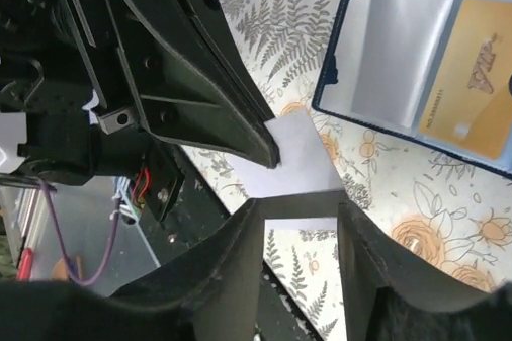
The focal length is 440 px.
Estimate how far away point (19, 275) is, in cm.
87.3
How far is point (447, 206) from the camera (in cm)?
27.2
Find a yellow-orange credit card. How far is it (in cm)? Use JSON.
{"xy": [499, 32], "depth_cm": 24.4}
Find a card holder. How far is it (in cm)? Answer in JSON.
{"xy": [374, 87], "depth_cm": 27.5}
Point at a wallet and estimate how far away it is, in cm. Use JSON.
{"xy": [457, 62], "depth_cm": 26.1}
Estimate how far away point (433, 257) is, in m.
0.28
